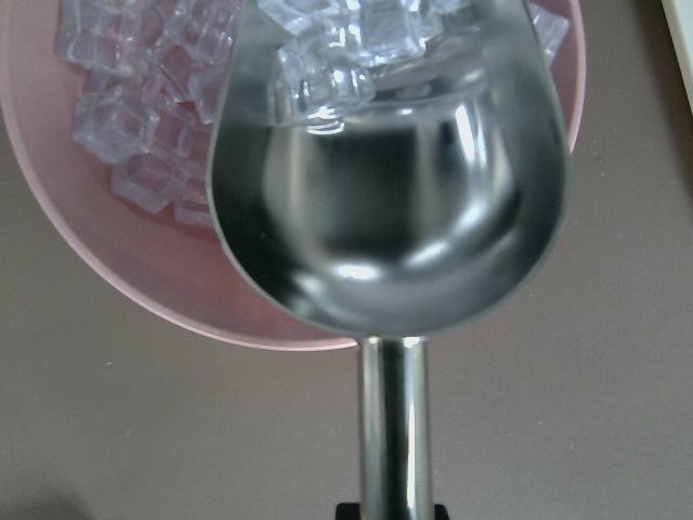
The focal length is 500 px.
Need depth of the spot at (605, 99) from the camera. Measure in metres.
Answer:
Around 0.280 metres.
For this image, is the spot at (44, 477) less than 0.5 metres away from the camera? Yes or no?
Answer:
Yes.
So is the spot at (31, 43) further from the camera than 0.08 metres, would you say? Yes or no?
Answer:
Yes.
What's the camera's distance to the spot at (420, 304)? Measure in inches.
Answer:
Around 5.1 inches.
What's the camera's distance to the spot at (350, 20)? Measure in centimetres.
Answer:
Around 14.5 centimetres.
